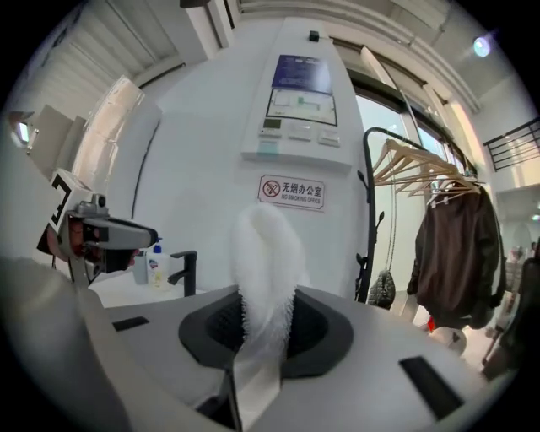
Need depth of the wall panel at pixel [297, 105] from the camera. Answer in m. Roughly 0.433 m.
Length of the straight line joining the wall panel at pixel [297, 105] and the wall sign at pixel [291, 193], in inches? Approximately 15.5 in.
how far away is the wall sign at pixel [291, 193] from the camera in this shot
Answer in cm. That's 46.2 cm.
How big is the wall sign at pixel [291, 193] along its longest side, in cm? I'd put the wall sign at pixel [291, 193] at 24.8 cm.
